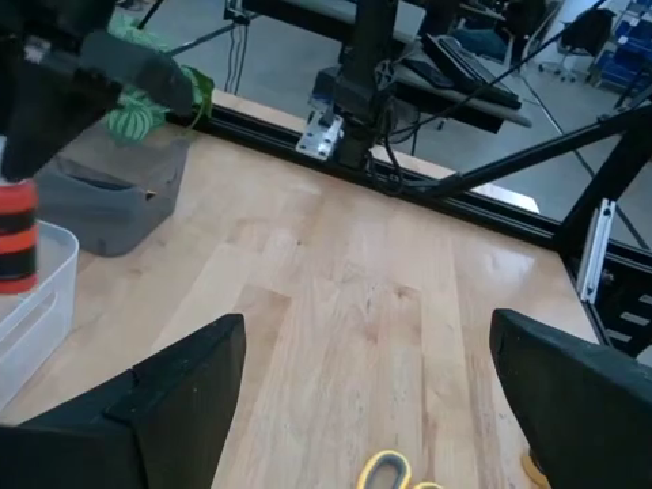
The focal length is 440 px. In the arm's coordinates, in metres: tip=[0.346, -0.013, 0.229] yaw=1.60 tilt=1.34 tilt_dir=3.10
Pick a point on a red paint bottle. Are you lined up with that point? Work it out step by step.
Red paint bottle: pixel (4, 238)
Going straight down, the gripper lands: below the picture
Error right in the picture ≈ -0.180 m
Error up in the picture ≈ 0.143 m
Picture right, in the arm's axes = (cos(yaw), sin(yaw)) = (cos(1.60), sin(1.60)) = (-0.029, 1.000)
Picture up, in the arm's axes = (-sin(yaw), cos(yaw)) = (-1.000, -0.029)
Move = error right × picture right + error up × picture up = -0.180 × (-0.029, 1.000) + 0.143 × (-1.000, -0.029) = (-0.138, -0.184) m
Goal = tip + move = (0.346, -0.013) + (-0.138, -0.184) = (0.208, -0.197) m
Distance to move = √((-0.138)² + (-0.184)²) = 0.230 m
Lined up (within 0.02 m)? 0.230 ≥ 0.02, so no
